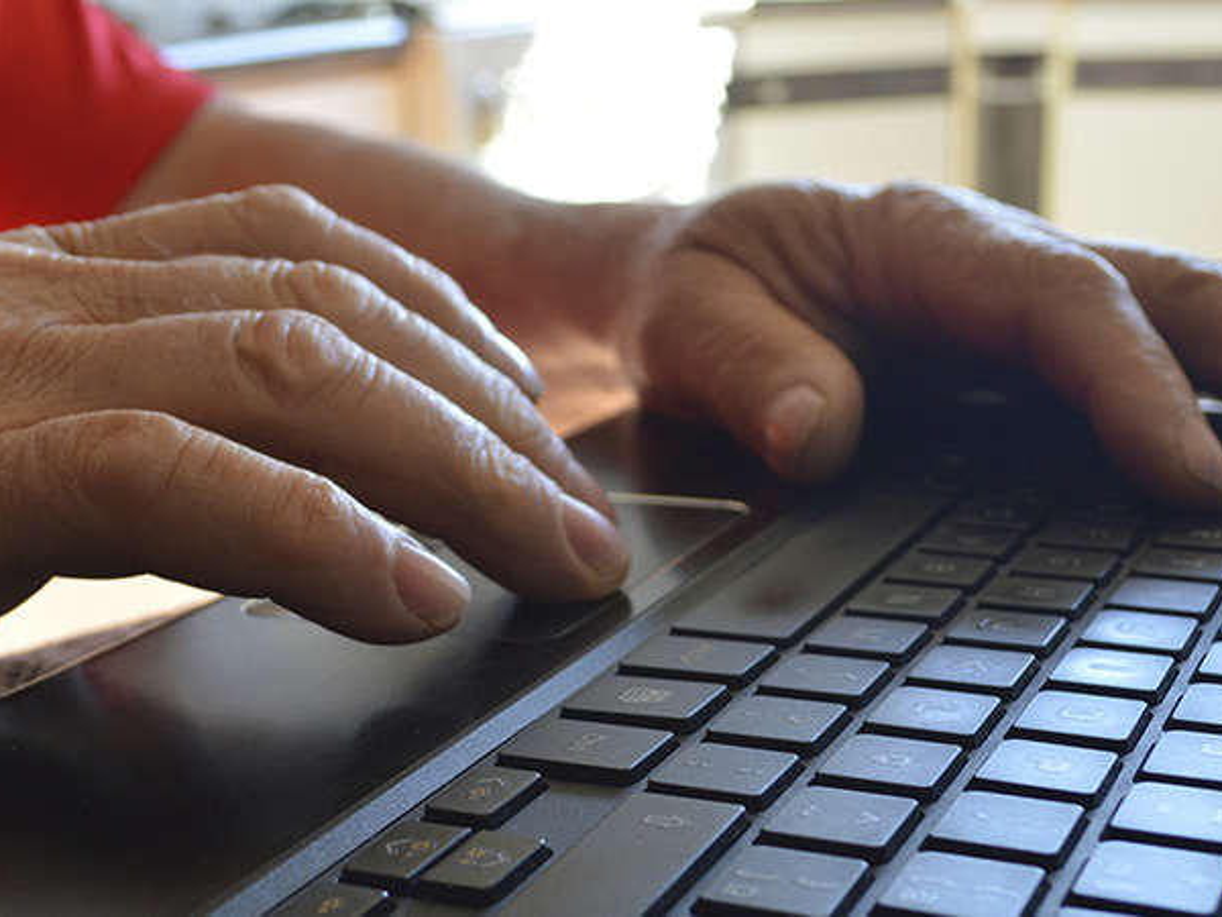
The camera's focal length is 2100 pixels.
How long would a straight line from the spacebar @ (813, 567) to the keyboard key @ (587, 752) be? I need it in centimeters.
7
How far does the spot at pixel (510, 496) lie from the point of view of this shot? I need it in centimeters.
31
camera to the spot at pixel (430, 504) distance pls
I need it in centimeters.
31
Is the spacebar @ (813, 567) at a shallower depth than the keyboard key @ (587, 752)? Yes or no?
no
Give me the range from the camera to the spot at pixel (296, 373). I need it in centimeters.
30
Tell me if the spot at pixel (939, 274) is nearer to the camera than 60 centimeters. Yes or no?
yes
